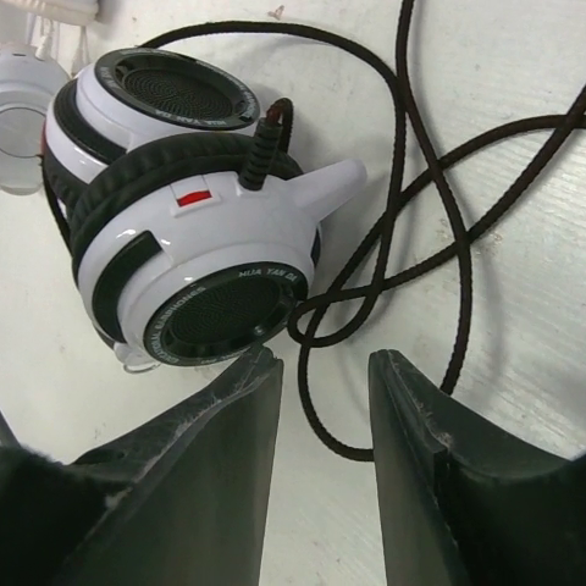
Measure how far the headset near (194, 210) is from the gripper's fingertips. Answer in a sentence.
The gap from the gripper tips to the headset near (194, 210) is around 6.6 cm.
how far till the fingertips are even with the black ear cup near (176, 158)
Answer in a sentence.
Only counting the approach direction, the black ear cup near (176, 158) is forward of the fingertip plane by 6.6 cm.
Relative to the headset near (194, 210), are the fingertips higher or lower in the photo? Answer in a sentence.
In the photo, the fingertips appear lower than the headset near (194, 210).
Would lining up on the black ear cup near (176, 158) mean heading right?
No
